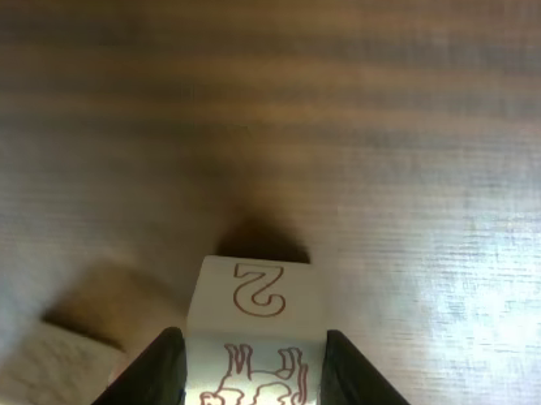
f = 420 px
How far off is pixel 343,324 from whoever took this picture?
Roughly 12.4 centimetres

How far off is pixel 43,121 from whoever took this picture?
Roughly 10.2 centimetres

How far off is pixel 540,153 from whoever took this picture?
Roughly 10.2 centimetres

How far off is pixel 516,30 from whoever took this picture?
Roughly 9.1 centimetres

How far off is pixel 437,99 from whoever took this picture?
Roughly 9.8 centimetres

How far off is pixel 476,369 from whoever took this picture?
Roughly 13.0 centimetres

